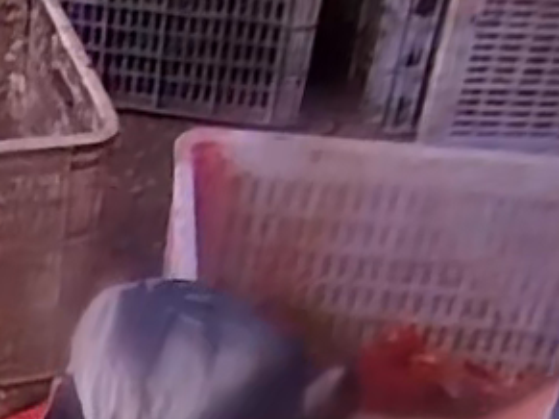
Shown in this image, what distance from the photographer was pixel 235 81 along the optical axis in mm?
1590

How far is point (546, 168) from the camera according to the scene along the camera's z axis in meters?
1.099

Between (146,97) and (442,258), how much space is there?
61.7 cm

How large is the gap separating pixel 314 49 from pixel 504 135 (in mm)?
290

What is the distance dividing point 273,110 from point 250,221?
568mm

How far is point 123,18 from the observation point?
61.12 inches

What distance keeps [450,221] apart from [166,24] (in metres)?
0.596

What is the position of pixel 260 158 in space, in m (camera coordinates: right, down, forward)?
(-0.018, -0.046, 1.039)

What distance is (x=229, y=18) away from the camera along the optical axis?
1.546m

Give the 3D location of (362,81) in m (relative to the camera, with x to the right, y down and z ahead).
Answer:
(0.117, -0.183, 1.650)

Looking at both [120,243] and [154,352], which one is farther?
[120,243]

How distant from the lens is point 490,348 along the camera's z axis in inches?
47.27

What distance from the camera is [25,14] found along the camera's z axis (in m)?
1.284

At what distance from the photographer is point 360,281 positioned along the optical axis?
1141 millimetres

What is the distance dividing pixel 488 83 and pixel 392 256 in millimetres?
509

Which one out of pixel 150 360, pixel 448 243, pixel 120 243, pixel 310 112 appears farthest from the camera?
pixel 310 112

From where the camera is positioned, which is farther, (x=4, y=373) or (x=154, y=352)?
(x=4, y=373)

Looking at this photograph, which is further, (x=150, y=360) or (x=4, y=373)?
(x=4, y=373)

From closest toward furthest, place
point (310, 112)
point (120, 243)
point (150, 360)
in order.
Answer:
point (150, 360) → point (120, 243) → point (310, 112)

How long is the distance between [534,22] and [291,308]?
2.009 ft

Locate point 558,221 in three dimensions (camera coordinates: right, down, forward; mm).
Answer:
(266, 11, 1142)

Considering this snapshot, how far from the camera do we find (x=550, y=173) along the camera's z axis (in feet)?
3.619

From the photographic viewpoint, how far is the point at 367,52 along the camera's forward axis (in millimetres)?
1636
